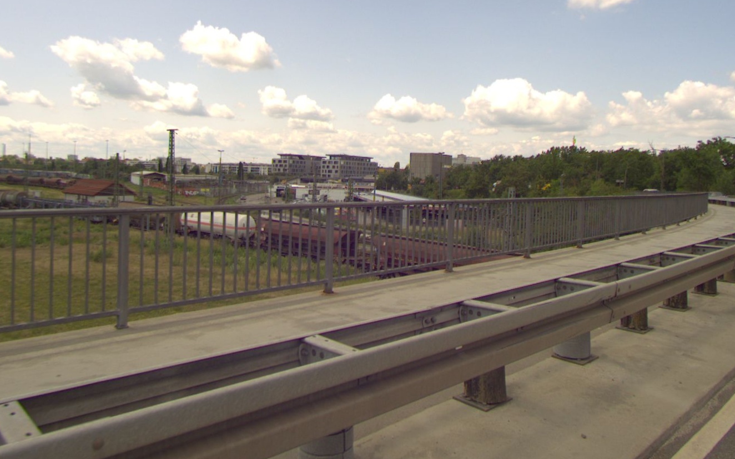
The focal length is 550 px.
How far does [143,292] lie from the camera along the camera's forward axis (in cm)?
4201

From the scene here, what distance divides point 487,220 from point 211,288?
3960 centimetres

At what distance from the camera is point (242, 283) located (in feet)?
155

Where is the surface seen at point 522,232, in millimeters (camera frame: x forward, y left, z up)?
(9467, -2573, -29)

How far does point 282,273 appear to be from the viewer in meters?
51.1

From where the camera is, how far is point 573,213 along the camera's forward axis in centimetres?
1110

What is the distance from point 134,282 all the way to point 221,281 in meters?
7.21

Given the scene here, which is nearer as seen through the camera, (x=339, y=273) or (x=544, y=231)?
(x=544, y=231)

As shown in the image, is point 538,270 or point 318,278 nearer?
point 538,270

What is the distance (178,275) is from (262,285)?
8.22 metres

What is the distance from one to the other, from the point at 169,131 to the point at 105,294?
2799 cm

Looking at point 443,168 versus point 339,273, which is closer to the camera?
point 339,273

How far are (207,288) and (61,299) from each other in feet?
35.6

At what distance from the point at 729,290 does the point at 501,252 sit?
2933 millimetres

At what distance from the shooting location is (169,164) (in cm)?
6374

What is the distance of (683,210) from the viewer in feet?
61.6

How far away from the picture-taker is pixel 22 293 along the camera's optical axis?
132 ft

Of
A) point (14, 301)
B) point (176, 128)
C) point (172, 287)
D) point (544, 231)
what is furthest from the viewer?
point (176, 128)

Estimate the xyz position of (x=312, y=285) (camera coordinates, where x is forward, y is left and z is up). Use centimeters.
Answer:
(4752, 475, -454)

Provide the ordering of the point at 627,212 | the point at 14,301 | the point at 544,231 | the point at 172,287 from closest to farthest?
the point at 544,231 < the point at 627,212 < the point at 14,301 < the point at 172,287

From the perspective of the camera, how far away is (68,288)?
42.6m

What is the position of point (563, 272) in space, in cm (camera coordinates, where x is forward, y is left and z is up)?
(831, -282, -58)

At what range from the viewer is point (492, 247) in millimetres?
8784
